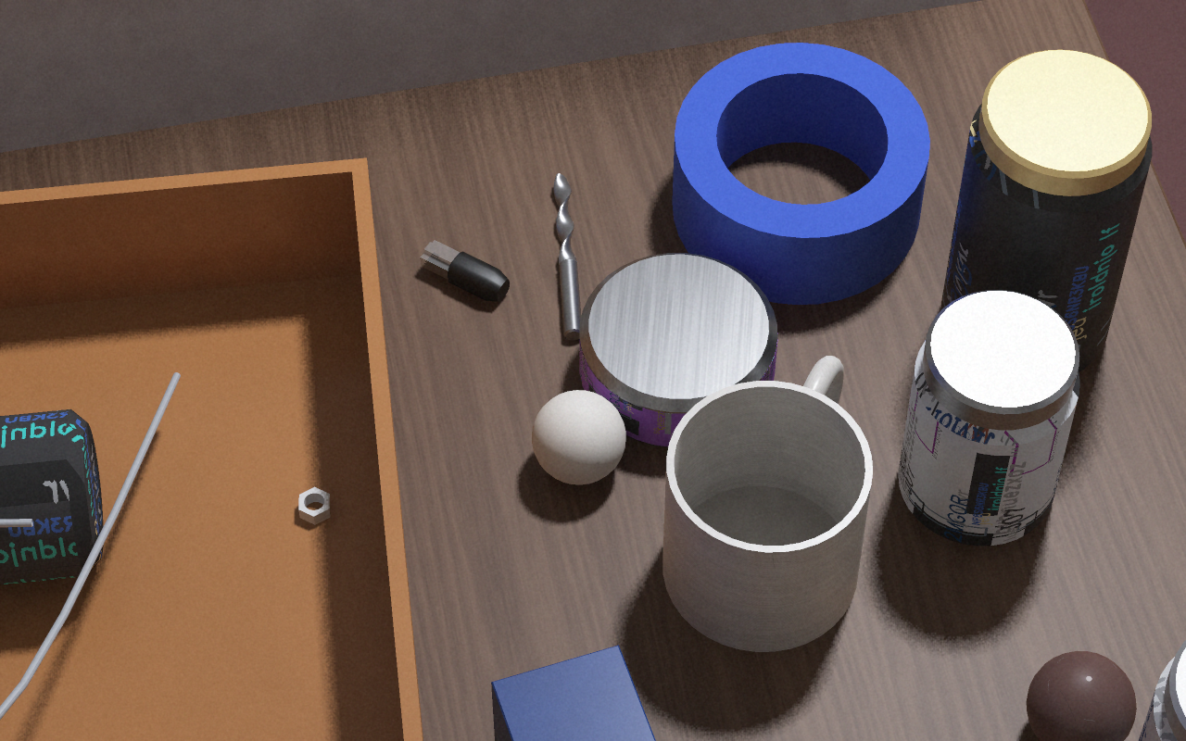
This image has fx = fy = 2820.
Depth to the can at (673,339), please. Give it in inches. -> 47.1
depth of the jar at (1053,188)
Give it in inches. -> 43.9
What is the depth value of the ball at (578,437)? Give it in inches. -> 45.9
